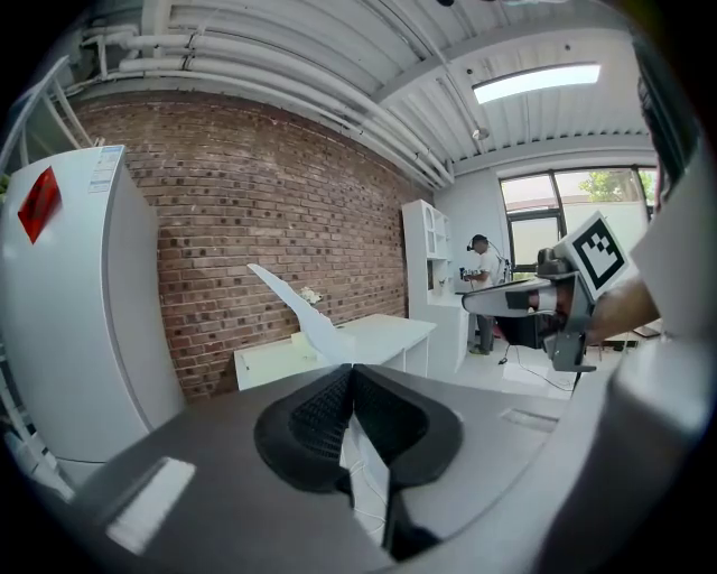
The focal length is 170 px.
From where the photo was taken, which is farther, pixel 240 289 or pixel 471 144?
pixel 471 144

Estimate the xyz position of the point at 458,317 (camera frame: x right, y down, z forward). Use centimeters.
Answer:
(100.5, 32.4, 150.7)

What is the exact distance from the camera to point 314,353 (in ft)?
2.701

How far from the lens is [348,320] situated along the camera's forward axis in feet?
4.585

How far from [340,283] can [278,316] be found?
1.762 feet

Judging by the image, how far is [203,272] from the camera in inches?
28.28

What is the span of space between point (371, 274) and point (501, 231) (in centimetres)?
222.1

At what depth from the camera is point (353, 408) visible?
0.101 meters

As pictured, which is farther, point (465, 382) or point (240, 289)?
point (465, 382)

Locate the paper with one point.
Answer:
(294,299)

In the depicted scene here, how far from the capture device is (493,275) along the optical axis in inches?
63.79

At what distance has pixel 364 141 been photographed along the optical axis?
147.8 centimetres

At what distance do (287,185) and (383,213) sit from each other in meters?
1.041

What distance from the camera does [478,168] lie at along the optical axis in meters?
2.062

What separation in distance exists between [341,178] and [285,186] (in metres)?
0.540

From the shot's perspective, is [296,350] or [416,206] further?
[416,206]

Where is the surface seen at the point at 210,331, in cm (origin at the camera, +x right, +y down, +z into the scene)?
(-80.1, 25.3, 73.6)

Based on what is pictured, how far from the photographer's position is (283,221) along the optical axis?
1.025m
